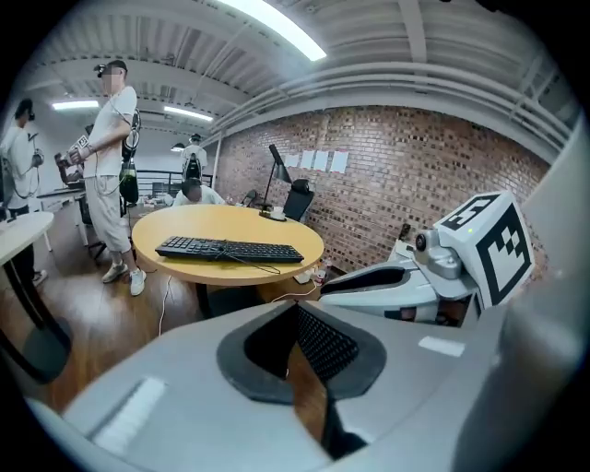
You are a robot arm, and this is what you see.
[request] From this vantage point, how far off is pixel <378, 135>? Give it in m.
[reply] 1.38 m
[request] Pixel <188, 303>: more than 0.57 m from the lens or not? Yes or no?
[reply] yes
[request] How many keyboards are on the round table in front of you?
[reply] There is one keyboard on the round table.
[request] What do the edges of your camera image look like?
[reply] Curved and dark at the corners
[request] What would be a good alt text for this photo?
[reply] A fisheye view of a workspace with a round yellow table, a brick wall and people in the background.
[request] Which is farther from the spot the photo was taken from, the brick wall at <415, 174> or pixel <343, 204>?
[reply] pixel <343, 204>
